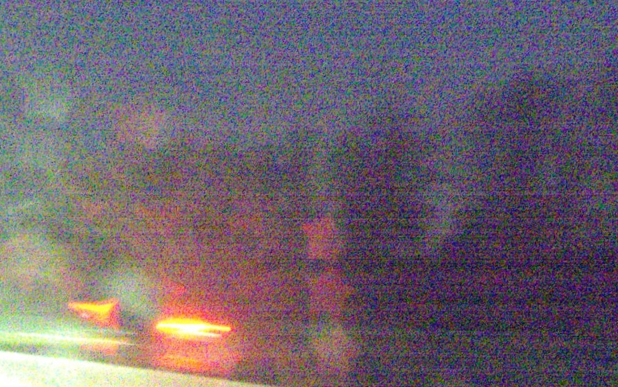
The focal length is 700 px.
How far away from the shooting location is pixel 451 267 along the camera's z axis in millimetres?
44897

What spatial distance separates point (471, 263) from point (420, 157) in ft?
31.2

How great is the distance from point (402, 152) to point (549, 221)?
1284 cm

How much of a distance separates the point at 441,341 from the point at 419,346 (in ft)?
7.07

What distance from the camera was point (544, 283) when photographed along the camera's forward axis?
124 feet

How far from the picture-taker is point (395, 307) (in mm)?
43275

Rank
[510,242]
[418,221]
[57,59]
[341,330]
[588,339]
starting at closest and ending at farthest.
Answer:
1. [57,59]
2. [588,339]
3. [510,242]
4. [341,330]
5. [418,221]

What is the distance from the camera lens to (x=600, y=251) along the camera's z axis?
37429mm

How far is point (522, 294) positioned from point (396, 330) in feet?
25.3

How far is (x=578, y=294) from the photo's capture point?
3544cm

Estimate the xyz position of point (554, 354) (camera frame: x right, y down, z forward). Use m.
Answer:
(11.14, 7.03, 30.19)

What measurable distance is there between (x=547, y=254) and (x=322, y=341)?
1395cm

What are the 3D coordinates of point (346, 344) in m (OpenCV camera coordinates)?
(2.18, 8.45, 39.60)

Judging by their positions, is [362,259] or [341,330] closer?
[341,330]

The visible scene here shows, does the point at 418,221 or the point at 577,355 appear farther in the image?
the point at 418,221

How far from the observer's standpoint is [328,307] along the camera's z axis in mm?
47705

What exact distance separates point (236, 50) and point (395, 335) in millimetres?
36484

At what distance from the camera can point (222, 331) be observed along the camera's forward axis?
2556 cm

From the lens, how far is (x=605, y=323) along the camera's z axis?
106 feet

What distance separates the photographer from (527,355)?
30816 millimetres

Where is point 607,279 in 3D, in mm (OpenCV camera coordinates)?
(15942, 4357, 35784)

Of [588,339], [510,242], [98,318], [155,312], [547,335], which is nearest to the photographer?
[588,339]
